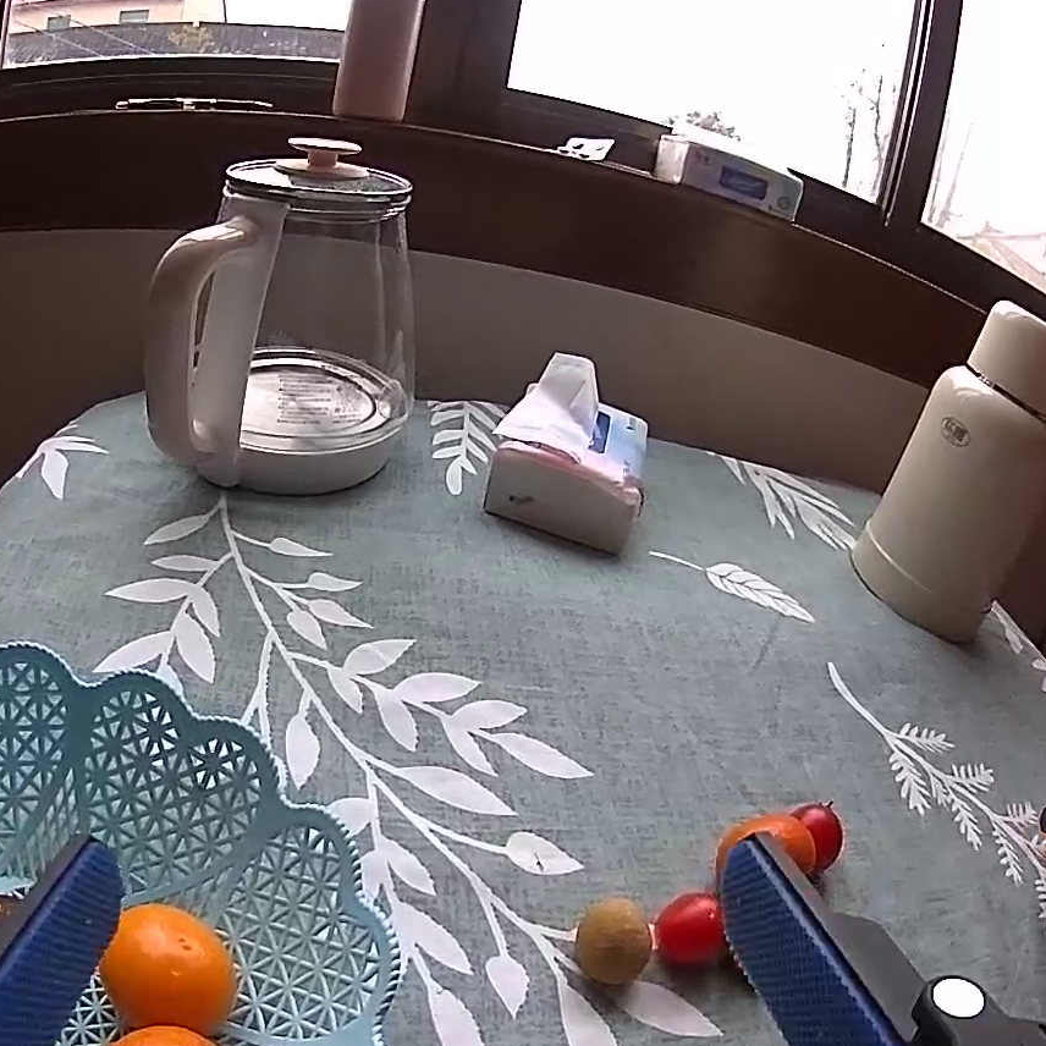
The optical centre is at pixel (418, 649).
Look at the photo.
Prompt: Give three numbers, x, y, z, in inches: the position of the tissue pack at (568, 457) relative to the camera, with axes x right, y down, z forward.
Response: [3.6, -4.1, 17.1]

